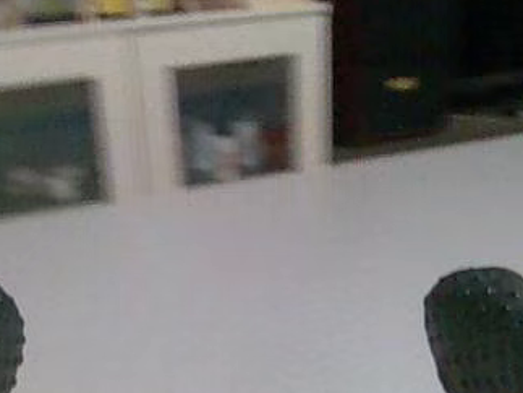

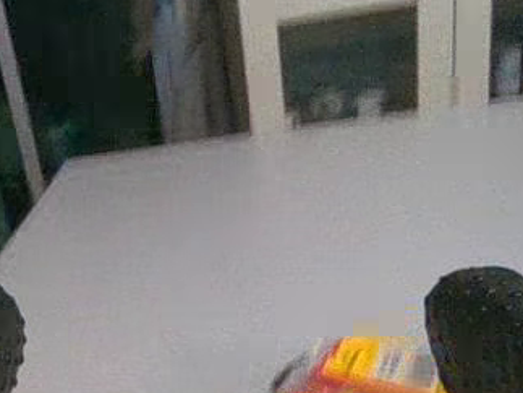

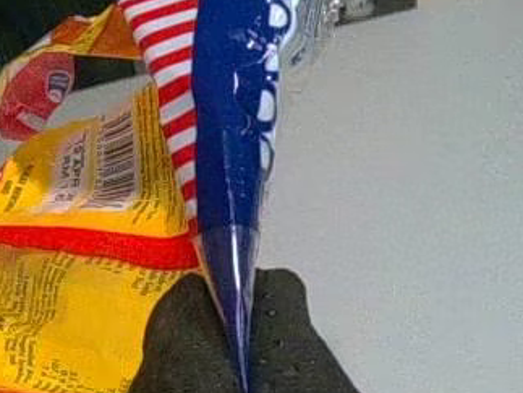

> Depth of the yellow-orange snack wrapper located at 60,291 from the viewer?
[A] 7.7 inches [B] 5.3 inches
[B]
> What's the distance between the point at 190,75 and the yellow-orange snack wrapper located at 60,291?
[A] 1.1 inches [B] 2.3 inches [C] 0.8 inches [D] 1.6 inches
[B]
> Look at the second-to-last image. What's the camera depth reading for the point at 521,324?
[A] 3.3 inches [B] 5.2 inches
[A]
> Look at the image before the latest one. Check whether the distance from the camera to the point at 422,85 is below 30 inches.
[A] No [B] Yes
[A]
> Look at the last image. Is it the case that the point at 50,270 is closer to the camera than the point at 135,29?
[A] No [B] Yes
[A]
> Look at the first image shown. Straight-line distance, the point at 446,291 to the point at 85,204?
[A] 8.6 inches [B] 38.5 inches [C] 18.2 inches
[B]
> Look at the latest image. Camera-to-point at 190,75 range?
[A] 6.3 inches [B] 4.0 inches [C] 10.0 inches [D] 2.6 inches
[B]
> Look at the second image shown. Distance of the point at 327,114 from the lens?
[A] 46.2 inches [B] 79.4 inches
[A]
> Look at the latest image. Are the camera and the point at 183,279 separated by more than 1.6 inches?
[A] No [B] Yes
[B]
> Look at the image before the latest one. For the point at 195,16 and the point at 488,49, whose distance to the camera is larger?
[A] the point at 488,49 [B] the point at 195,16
[B]
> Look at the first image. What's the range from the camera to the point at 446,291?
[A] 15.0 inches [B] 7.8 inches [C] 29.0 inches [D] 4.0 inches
[D]
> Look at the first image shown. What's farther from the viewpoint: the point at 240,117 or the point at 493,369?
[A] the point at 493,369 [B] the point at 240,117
[B]
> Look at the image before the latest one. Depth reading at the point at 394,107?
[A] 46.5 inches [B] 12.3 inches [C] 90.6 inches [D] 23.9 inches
[A]
